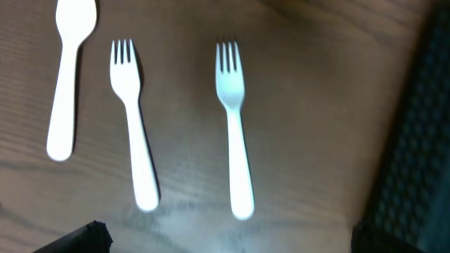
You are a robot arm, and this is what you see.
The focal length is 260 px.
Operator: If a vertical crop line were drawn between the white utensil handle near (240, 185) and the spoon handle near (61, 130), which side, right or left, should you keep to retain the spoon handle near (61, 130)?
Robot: left
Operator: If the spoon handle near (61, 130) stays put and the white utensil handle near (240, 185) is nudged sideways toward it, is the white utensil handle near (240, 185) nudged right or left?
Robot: left
